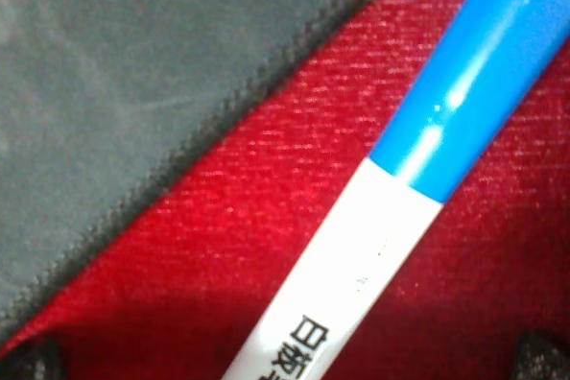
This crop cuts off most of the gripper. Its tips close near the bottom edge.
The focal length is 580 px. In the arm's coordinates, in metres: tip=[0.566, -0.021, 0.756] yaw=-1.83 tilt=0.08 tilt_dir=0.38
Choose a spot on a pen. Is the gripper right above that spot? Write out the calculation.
Pen: pixel (500, 41)
Going straight down, the gripper lands at: (277, 374)
Error right in the image ≈ 0.031 m
Error up in the image ≈ 0.065 m
Image right, in the arm's axes = (cos(yaw), sin(yaw)) = (cos(-1.83), sin(-1.83)) = (-0.256, -0.967)
Image up, in the arm's axes = (-sin(yaw), cos(yaw)) = (0.967, -0.256)
Move = error right × image right + error up × image up = 0.031 × (-0.256, -0.967) + 0.065 × (0.967, -0.256) = (0.055, -0.047) m
New position = tip + move = (0.566, -0.021) + (0.055, -0.047) = (0.621, -0.068) m
Distance to move = √(0.055² + (-0.047)²) = 0.072 m
Lined up (within 0.02 m)? 0.072 ≥ 0.02, so no
